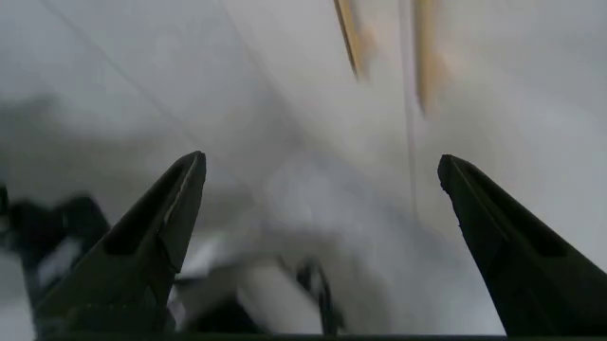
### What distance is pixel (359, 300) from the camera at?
The range from the camera to pixel (359, 300) is 75.9 cm.

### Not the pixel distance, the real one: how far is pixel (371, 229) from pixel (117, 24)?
The distance of pixel (371, 229) from pixel (117, 24) is about 71.2 cm.

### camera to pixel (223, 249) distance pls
The z-distance from the camera to pixel (223, 249) is 96.3 cm.

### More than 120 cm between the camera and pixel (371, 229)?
no

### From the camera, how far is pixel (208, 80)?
From where the picture was taken, pixel (208, 80) is about 68.3 cm away.

